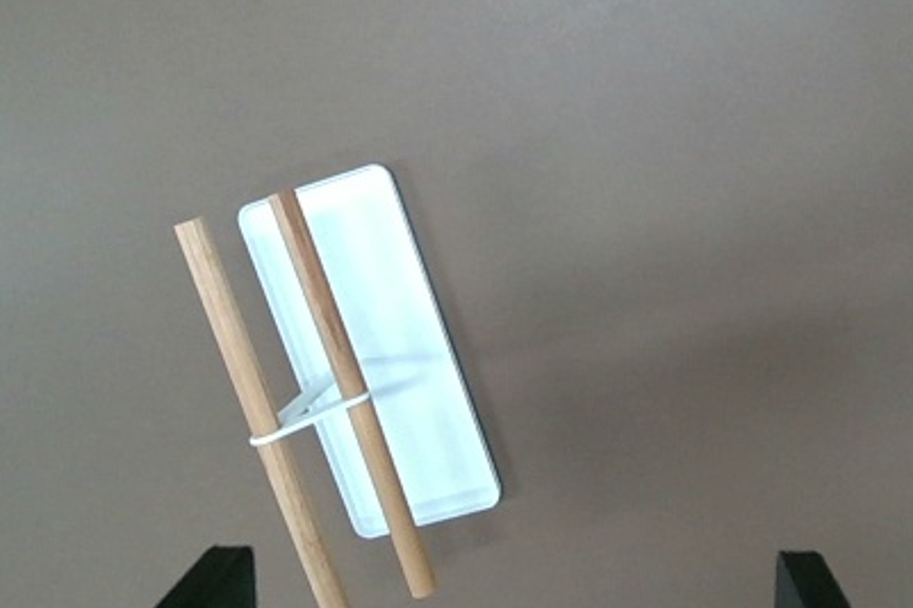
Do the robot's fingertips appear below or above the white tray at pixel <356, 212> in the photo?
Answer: Below
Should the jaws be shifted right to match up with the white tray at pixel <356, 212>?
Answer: Nope
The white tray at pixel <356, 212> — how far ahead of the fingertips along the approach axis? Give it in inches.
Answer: 15.8 inches
